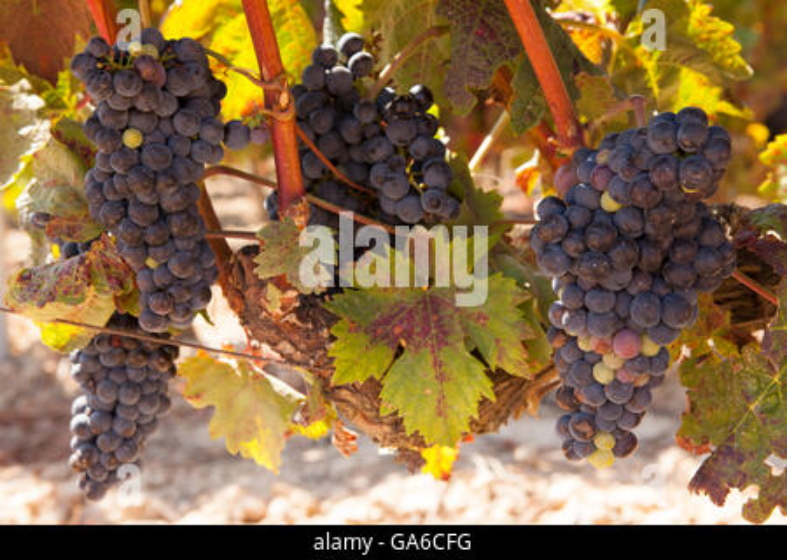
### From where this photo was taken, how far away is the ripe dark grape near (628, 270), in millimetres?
Roughly 622 mm.

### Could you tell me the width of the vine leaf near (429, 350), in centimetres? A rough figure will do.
11 cm

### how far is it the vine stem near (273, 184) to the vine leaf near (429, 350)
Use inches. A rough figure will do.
About 5 in.

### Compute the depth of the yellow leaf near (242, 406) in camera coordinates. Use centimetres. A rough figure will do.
About 80 cm from the camera.

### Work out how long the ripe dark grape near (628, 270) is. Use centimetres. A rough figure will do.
17 cm.

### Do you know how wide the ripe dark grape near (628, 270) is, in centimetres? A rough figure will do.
roughly 9 cm

